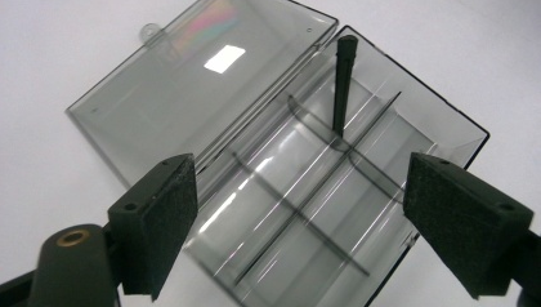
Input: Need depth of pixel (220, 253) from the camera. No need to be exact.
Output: around 197 mm
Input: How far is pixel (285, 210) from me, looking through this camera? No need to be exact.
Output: around 205 mm
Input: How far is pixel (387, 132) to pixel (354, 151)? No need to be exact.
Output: around 35 mm
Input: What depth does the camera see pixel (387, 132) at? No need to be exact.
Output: around 224 mm
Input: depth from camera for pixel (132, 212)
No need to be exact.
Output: around 62 mm
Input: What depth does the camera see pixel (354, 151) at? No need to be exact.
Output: around 213 mm
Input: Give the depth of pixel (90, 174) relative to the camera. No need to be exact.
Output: around 208 mm
